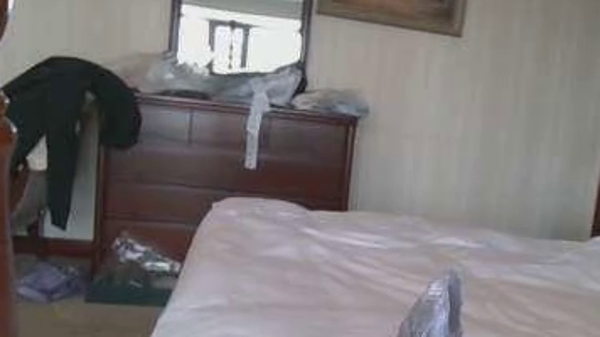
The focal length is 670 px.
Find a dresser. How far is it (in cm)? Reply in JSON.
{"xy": [162, 184], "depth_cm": 307.4}
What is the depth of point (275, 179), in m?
3.155
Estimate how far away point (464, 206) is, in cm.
387.6
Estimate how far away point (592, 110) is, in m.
3.926
